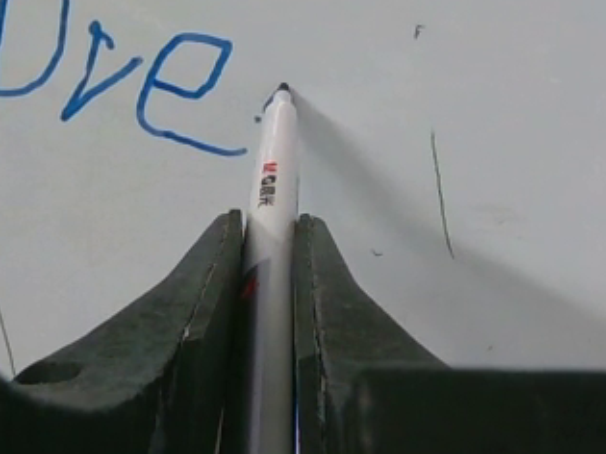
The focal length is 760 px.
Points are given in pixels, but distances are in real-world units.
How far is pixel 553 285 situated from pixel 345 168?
0.063 metres

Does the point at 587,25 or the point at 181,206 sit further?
the point at 181,206

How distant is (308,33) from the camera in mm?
196

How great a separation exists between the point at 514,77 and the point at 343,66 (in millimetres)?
44

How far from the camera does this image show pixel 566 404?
3.4cm

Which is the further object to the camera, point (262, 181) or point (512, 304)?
point (512, 304)

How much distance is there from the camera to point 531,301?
20.5cm

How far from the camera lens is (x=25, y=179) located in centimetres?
22.2

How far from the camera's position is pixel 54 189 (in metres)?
0.221

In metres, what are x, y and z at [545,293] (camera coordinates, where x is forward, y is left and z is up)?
(0.204, -0.064, -0.017)

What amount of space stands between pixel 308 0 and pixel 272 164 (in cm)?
5.7

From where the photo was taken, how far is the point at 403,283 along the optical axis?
21.0 centimetres

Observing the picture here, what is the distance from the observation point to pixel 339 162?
0.204 metres

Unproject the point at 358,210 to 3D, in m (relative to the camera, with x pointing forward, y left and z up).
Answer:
(0.207, -0.015, 0.005)

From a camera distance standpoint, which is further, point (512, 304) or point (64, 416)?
point (512, 304)

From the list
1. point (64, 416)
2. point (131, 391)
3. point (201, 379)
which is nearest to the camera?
point (64, 416)

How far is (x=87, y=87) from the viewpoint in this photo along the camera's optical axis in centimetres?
21.1

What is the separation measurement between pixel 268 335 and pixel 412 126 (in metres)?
0.102

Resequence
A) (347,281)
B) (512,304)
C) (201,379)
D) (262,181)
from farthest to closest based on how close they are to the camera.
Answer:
(512,304) > (262,181) > (347,281) > (201,379)

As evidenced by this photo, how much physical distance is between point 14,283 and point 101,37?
0.267ft

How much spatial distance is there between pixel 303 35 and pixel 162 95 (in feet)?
0.141

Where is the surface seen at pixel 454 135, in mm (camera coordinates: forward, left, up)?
(197, -40, 24)

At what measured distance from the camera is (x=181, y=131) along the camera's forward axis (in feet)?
0.686
